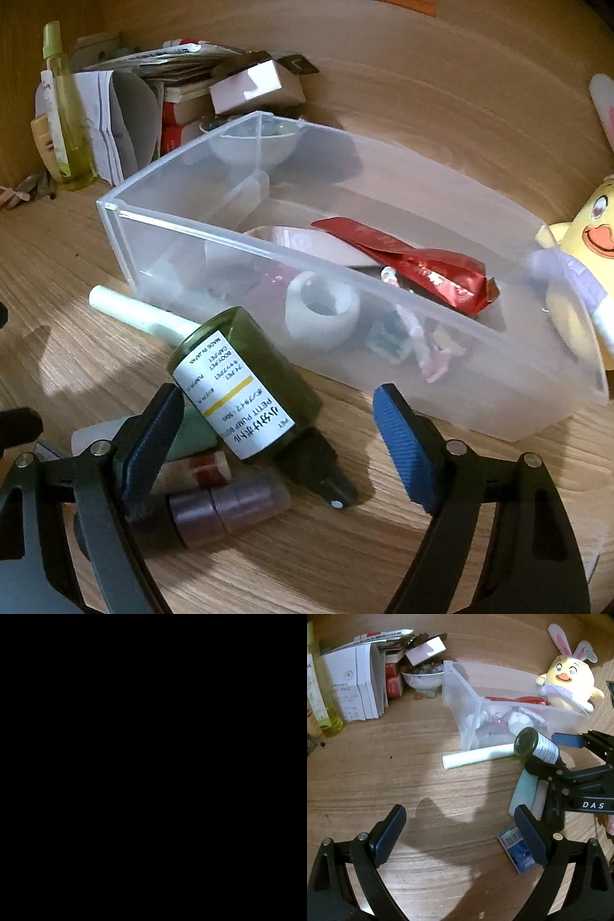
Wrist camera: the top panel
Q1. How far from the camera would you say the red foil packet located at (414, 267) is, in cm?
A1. About 17.2 cm

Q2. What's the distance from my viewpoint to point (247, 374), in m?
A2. About 0.094 m

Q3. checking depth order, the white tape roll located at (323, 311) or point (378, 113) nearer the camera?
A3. The white tape roll located at (323, 311)

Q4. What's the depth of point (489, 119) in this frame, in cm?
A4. About 20.1 cm

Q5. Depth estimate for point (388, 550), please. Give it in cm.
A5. About 9.5 cm

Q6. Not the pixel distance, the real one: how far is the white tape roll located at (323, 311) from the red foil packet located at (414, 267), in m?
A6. About 0.093 m

